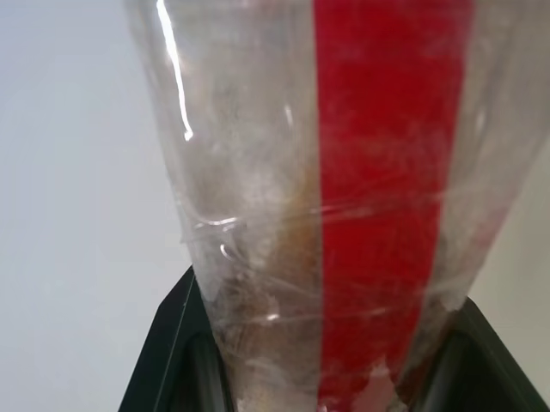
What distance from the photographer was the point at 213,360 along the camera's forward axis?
63 millimetres

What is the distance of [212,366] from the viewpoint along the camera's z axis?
0.063 m

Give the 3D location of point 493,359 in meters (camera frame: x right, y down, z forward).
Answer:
(0.041, 0.029, 0.064)

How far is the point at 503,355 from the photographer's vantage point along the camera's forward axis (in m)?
0.065

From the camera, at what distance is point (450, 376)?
6.9 cm

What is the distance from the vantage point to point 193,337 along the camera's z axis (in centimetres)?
6.4

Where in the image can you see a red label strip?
(387, 171)

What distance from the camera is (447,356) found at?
69mm

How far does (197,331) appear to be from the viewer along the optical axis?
0.064m

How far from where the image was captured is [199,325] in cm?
6.5
